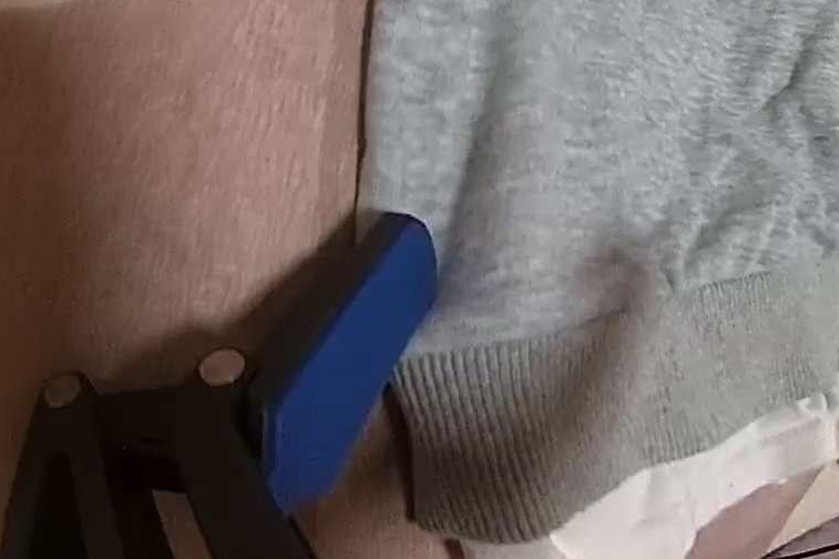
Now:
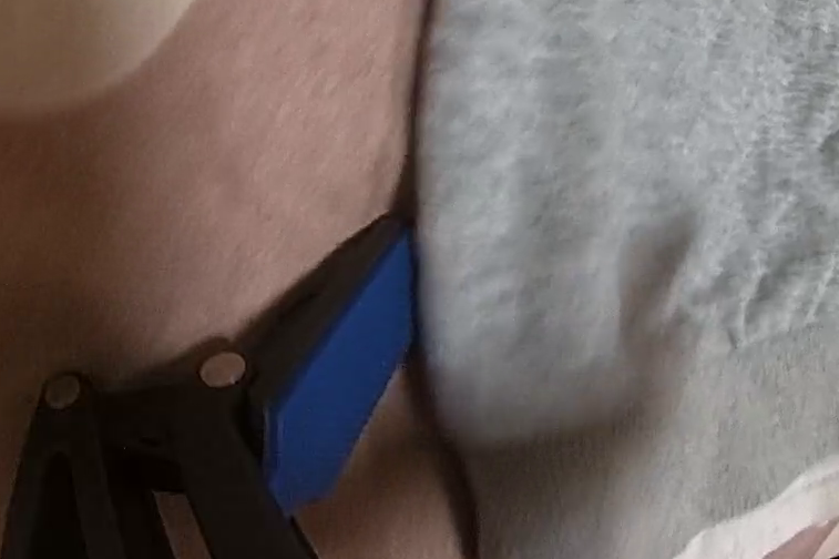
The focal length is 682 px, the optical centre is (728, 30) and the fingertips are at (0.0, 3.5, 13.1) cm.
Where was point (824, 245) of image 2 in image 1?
[765, 196]
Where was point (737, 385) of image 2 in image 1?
[675, 329]
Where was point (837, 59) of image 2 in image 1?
[778, 22]
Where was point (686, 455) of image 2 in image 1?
[619, 390]
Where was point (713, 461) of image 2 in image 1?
[649, 401]
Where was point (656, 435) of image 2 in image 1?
[585, 368]
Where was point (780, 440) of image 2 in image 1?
[724, 388]
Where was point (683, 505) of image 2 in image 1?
[617, 440]
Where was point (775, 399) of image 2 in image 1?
[718, 346]
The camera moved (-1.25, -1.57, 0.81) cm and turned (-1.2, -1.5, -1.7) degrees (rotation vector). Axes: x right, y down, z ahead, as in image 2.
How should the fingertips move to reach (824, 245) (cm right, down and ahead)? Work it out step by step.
In image 1: (765, 196)
Lens distortion: too large to triangulate
Depth by eye ≈ 18.5 cm
Right of the camera ≈ 2.7 cm
Down from the camera ≈ 6.1 cm
From the fingertips = (right, down, depth) − fingertips = (2.7, 6.1, 18.5) − (0.0, 3.5, 13.1) = (2.7, 2.6, 5.4) cm
If I closed now, would that point be between the fingertips? no
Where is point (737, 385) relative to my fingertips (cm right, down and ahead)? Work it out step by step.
In image 1: (675, 329)
Lens distortion: too large to triangulate
Depth by eye ≈ 14.3 cm
Right of the camera ≈ 0.2 cm
Down from the camera ≈ 8.2 cm
From the fingertips = (right, down, depth) − fingertips = (0.2, 8.2, 14.3) − (0.0, 3.5, 13.1) = (0.2, 4.7, 1.2) cm
If I closed now, would that point be between the fingertips? no
